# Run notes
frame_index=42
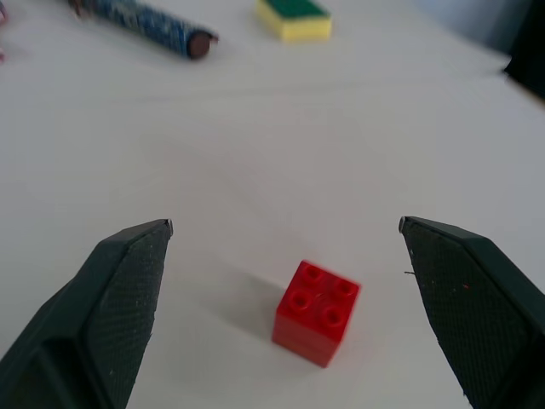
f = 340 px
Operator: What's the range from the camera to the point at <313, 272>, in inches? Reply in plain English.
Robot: The camera is separated from the point at <313, 272> by 6.3 inches.
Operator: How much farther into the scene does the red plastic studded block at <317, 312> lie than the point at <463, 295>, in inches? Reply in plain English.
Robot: Relative to the point at <463, 295>, the red plastic studded block at <317, 312> is further back by 3.0 inches.
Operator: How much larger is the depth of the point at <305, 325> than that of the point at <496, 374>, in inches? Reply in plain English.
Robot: The depth of the point at <305, 325> minus the depth of the point at <496, 374> comes out to 3.3 inches.
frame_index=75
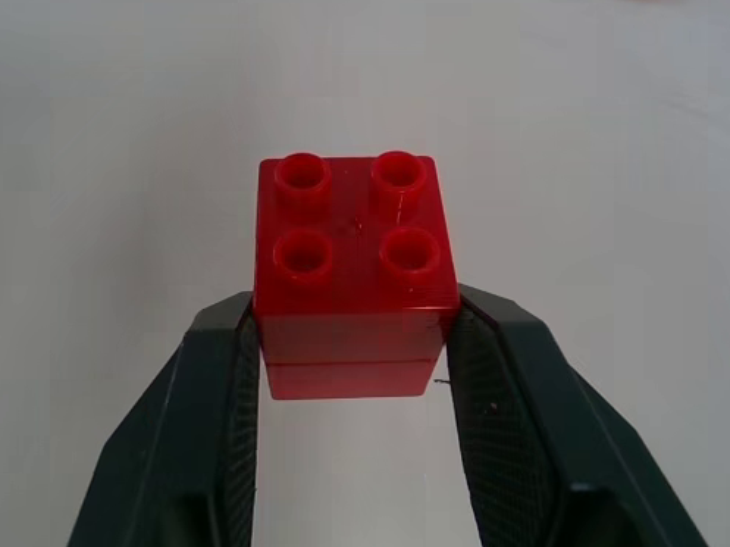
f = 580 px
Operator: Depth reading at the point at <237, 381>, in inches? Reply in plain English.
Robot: From where the picture was taken, the point at <237, 381> is about 2.7 inches away.
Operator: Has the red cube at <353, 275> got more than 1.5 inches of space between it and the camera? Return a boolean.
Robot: True
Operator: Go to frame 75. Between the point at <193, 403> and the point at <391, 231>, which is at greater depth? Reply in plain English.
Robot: Checking the point at <193, 403> against the point at <391, 231>, the farther from the camera turns out to be the point at <391, 231>.
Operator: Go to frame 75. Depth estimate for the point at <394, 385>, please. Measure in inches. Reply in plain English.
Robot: The distance from the camera to the point at <394, 385> is 4.4 inches.
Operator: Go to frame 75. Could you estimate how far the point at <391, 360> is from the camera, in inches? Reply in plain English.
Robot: The estimated depth of the point at <391, 360> from the camera is 4.0 inches.
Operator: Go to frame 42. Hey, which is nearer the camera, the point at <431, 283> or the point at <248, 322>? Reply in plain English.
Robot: Depth-wise, of the point at <431, 283> and the point at <248, 322>, the nearer is the point at <431, 283>.
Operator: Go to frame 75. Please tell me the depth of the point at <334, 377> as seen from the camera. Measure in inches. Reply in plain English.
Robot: The depth of the point at <334, 377> is 4.1 inches.
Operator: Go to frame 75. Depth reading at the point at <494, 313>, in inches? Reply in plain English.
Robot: Seen from the camera, the point at <494, 313> lies at a depth of 3.2 inches.
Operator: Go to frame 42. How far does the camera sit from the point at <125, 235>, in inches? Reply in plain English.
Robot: Along the camera's viewing axis, the point at <125, 235> is 3.2 inches out.
